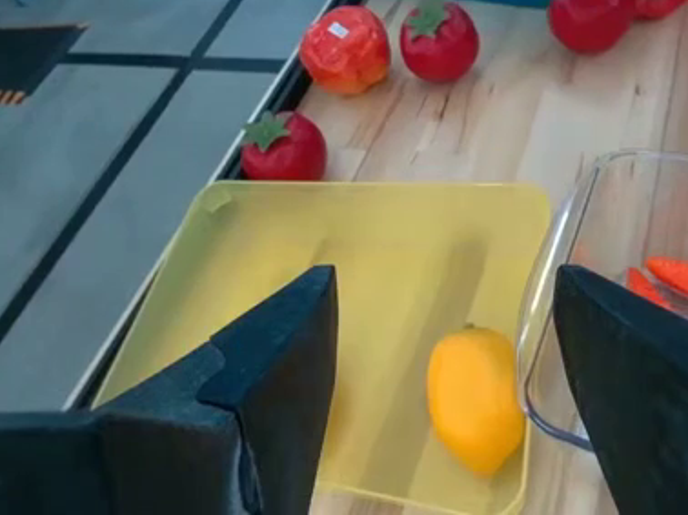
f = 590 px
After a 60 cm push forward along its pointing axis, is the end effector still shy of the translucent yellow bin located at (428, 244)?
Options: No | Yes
No
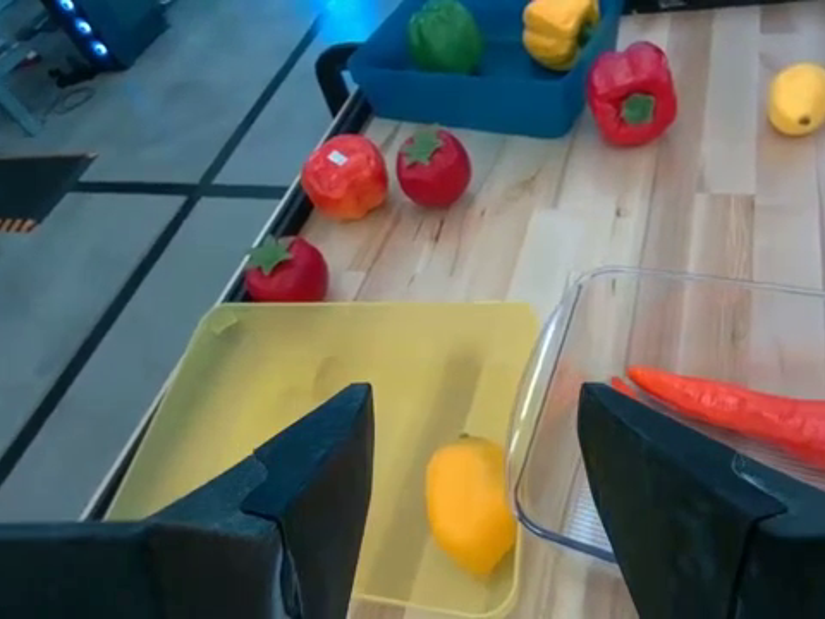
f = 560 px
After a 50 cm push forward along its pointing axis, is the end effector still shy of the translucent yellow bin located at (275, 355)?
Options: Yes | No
No
